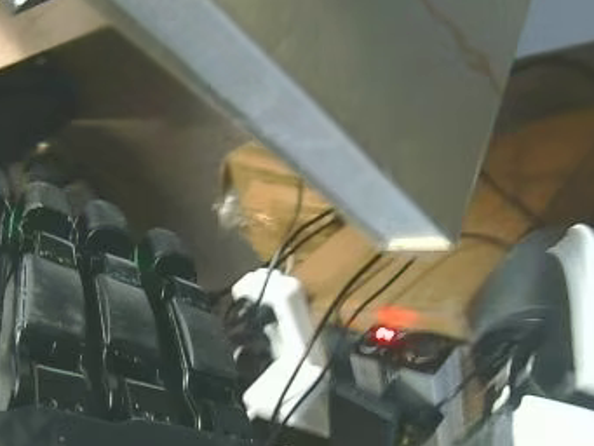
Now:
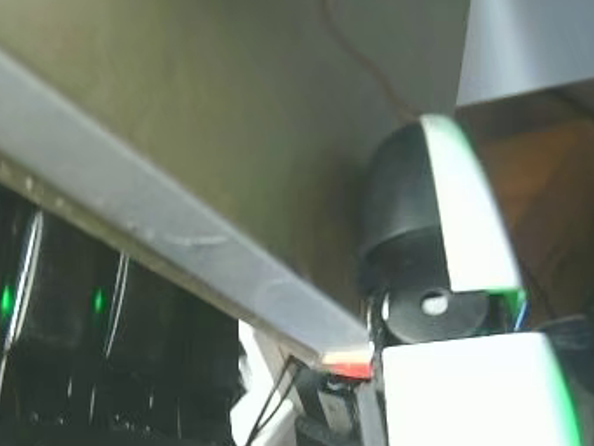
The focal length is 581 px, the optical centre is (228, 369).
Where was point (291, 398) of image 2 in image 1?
[322, 365]
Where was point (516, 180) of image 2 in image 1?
[550, 158]
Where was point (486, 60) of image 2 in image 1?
[555, 13]
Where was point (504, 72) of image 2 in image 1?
[572, 25]
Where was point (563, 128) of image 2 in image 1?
out of view
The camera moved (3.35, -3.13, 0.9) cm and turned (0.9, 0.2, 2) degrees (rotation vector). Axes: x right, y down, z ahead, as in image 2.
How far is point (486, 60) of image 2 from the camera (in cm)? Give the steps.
Same point in image 1: (555, 13)
Lens distortion: too large to triangulate
Depth by eye ≈ 30.4 cm
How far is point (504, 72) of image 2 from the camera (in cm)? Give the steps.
Same point in image 1: (572, 25)
Lens distortion: too large to triangulate
Depth by eye ≈ 29.9 cm
